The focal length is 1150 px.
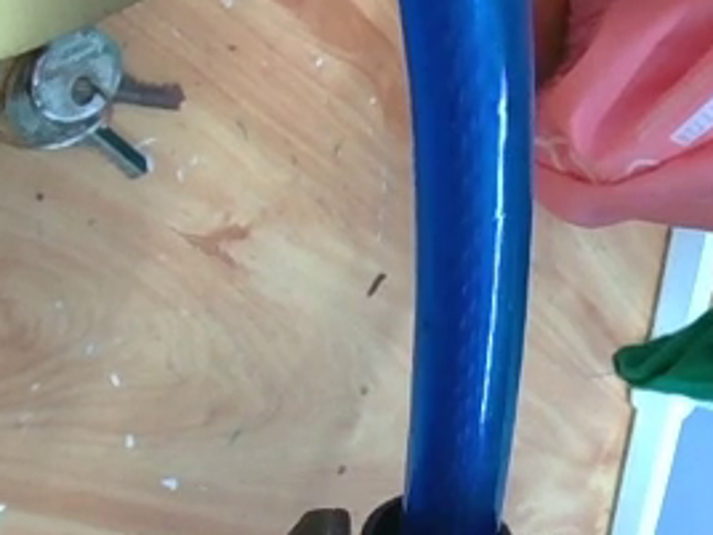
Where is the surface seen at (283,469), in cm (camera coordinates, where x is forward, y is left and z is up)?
(36.1, 2.3, -6.4)

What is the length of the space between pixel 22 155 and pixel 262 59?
70mm

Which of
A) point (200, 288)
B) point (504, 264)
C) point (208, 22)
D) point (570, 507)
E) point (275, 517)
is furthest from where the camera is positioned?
point (570, 507)

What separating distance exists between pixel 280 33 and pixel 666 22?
10.7 centimetres

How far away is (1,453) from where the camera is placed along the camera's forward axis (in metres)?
0.26

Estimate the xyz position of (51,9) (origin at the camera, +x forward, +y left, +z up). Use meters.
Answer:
(0.211, 0.053, 0.044)

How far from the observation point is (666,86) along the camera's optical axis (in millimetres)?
308

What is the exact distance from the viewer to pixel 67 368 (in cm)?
26.9

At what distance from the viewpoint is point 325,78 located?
0.31 meters

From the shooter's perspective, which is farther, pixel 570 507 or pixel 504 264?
pixel 570 507

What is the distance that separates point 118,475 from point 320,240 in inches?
3.42

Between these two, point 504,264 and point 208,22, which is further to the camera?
point 208,22

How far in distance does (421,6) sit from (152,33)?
0.16 metres

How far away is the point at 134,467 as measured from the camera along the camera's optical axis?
30.1 cm

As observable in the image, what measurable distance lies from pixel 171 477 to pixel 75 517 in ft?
0.11

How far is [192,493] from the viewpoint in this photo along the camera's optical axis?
0.33m

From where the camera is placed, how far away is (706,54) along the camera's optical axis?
0.986 feet

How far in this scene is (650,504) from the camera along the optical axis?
0.68 metres

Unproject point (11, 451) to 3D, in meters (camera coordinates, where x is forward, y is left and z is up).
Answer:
(0.265, 0.078, -0.042)

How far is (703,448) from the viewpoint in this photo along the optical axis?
778mm

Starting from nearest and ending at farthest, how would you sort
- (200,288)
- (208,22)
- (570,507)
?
(208,22)
(200,288)
(570,507)

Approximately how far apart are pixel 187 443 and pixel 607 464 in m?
0.38

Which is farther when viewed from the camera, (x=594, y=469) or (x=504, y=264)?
(x=594, y=469)
